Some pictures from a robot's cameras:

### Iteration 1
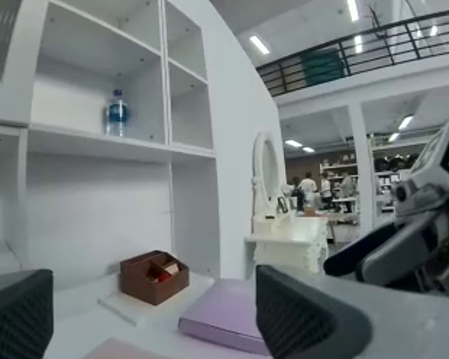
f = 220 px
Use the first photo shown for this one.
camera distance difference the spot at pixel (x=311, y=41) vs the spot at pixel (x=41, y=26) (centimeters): 399
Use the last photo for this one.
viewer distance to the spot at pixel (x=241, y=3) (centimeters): 416

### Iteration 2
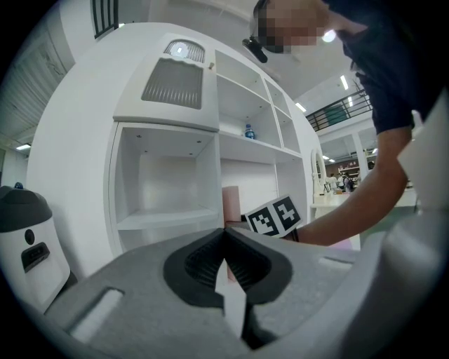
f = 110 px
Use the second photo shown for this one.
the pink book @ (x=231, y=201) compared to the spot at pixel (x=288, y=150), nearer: pink book @ (x=231, y=201)
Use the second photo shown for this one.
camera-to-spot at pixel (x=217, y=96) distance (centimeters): 33
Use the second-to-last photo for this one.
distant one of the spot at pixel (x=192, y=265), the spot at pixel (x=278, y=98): spot at pixel (x=278, y=98)
